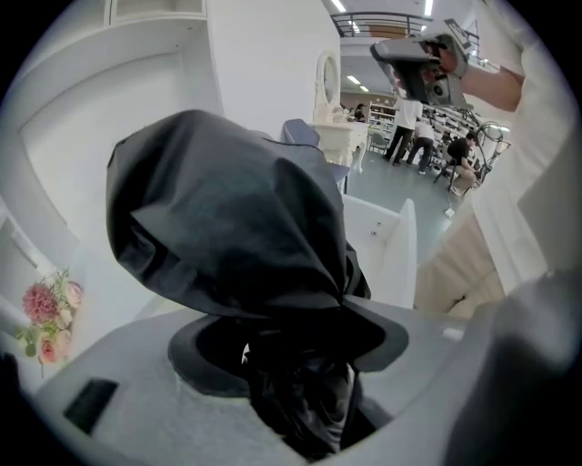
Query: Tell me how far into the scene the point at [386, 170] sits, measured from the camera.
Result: 2059 millimeters
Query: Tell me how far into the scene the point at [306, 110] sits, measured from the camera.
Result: 1035 millimeters
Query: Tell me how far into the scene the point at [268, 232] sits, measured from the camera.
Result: 69 millimeters
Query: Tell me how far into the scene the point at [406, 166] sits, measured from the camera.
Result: 2289 millimeters
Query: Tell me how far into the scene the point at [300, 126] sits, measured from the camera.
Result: 1004 millimeters
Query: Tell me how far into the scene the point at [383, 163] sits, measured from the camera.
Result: 2305 millimeters
